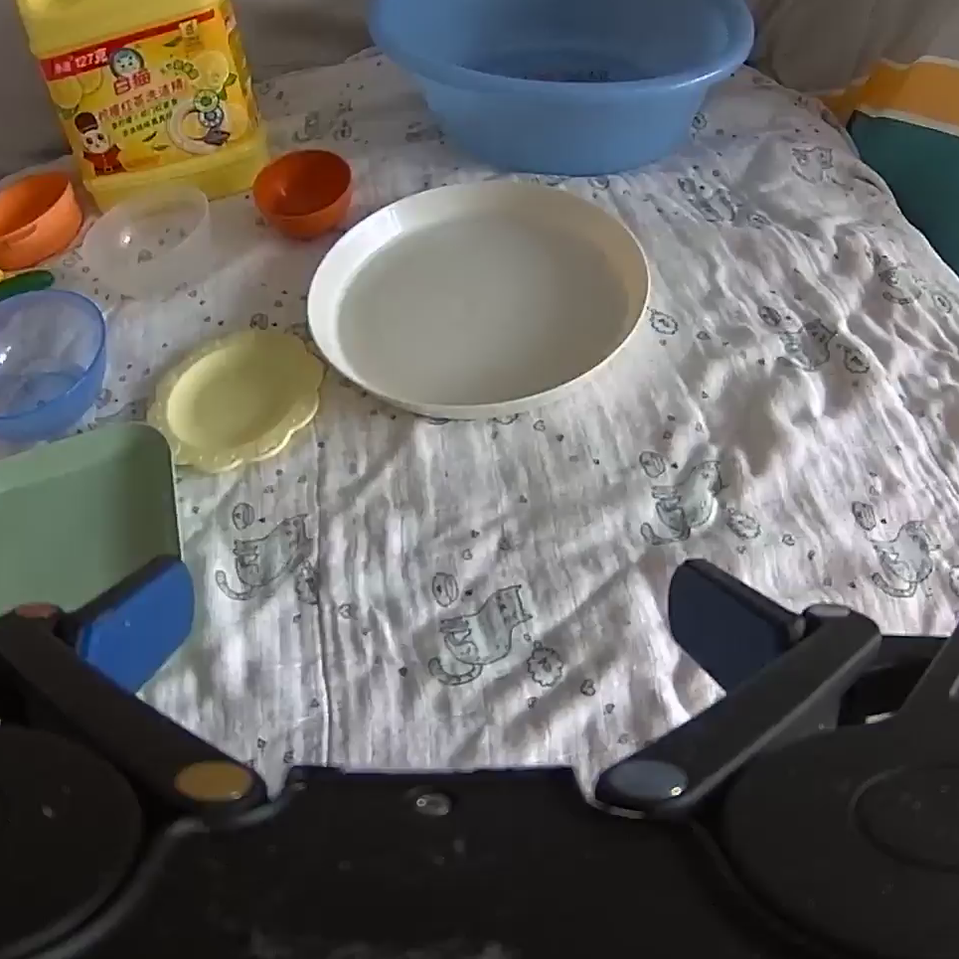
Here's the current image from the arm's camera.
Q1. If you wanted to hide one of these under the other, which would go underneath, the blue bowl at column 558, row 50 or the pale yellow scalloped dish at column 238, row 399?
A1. the pale yellow scalloped dish

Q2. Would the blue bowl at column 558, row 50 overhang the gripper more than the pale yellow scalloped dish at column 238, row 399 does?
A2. yes

